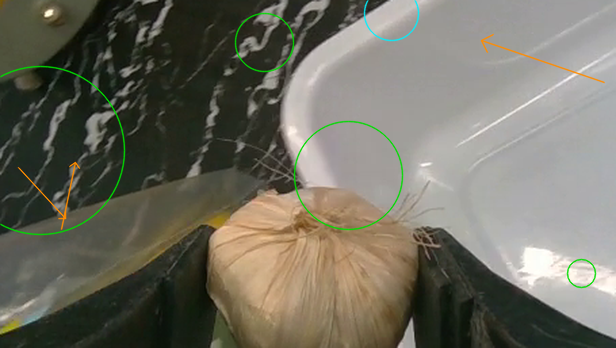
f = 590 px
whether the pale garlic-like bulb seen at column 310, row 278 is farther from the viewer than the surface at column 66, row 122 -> no
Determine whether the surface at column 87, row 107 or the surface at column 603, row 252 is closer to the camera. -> surface at column 603, row 252
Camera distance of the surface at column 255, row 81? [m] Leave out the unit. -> 0.507
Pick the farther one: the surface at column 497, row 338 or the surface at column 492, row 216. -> surface at column 492, row 216
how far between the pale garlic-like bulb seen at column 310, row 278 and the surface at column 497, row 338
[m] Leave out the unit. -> 0.050
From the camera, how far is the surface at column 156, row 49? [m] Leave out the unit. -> 0.562
